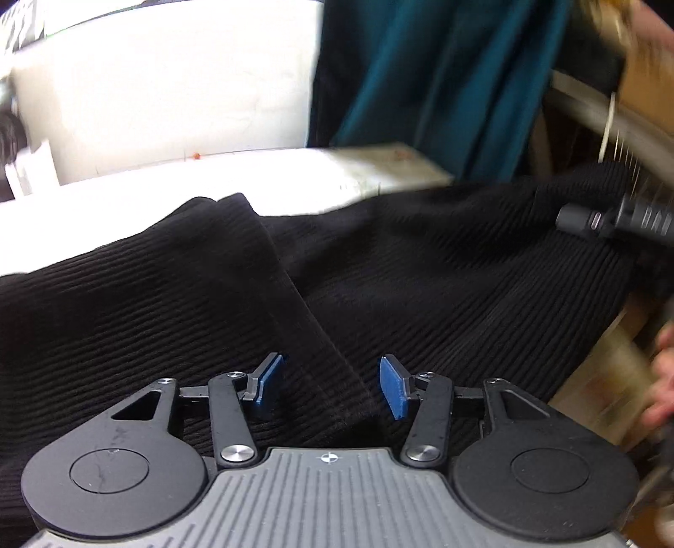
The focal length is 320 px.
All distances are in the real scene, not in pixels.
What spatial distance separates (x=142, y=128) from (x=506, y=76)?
1.860 m

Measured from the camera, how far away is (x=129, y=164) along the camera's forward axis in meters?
1.560

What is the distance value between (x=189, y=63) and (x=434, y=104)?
155.9 cm

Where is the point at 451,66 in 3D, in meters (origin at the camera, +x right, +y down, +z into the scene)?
(0.200, -0.370, 0.399)

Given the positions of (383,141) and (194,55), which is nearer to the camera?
(383,141)

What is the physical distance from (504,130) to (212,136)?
1.736 m

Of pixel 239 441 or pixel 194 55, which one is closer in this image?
pixel 239 441

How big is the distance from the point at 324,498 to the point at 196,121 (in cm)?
198.8

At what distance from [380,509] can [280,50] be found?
6.560 ft

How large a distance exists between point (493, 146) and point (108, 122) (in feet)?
6.344

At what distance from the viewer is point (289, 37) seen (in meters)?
1.380

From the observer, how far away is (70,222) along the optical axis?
1.177ft

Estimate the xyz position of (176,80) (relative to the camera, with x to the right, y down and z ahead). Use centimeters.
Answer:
(-85.7, -117.5, 133.2)

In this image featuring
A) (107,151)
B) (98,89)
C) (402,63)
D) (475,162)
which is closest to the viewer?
(402,63)

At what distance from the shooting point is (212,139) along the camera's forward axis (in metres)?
1.677

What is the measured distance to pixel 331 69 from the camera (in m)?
0.435

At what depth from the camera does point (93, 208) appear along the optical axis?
386mm

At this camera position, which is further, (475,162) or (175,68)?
(175,68)

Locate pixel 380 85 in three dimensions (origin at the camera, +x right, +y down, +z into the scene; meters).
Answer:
(0.080, -0.329, 0.429)

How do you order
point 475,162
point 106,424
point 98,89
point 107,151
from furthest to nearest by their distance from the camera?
point 107,151 → point 98,89 → point 475,162 → point 106,424

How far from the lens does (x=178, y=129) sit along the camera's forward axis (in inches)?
60.96

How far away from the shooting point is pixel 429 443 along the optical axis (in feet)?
0.215

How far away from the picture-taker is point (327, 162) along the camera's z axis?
55.8 centimetres
